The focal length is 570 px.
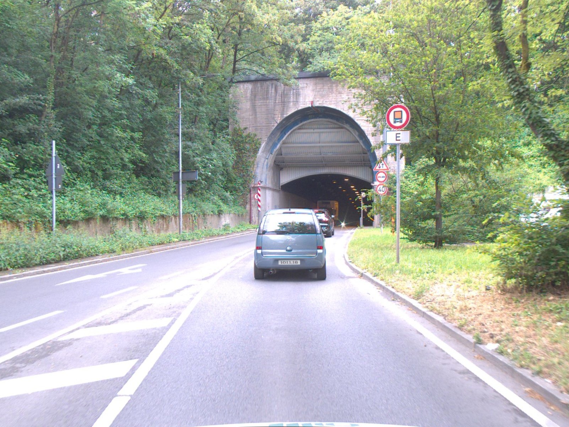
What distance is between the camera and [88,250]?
18.7 m

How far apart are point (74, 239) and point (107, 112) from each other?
9.25 metres

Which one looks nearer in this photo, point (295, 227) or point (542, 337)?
point (542, 337)

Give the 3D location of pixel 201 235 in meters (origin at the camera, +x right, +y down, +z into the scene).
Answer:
(-4.70, 1.20, 32.63)

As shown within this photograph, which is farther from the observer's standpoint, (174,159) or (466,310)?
(174,159)

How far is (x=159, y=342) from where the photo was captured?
700cm

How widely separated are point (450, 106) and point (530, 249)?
36.9 feet

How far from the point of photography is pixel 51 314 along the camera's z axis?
883 centimetres

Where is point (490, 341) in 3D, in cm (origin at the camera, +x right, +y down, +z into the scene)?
(231, 137, 647)

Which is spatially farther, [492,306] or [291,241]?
[291,241]

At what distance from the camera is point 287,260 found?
1233 centimetres

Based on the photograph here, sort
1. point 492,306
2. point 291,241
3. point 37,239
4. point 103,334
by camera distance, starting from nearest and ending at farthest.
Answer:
point 103,334, point 492,306, point 291,241, point 37,239

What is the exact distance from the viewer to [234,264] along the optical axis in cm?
1729

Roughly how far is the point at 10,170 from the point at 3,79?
2.89m

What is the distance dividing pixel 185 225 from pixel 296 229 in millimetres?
21303

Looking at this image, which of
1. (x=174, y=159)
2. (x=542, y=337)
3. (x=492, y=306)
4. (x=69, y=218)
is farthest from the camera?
(x=174, y=159)

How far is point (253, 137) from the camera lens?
2031 inches

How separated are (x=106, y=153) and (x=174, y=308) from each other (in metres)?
17.0

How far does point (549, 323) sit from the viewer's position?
680 cm

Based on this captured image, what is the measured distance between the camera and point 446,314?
321 inches

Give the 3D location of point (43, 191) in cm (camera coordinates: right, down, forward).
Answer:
(-851, -74, 2024)

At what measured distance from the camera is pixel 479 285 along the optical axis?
32.1ft

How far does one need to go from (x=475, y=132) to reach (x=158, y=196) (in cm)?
1886
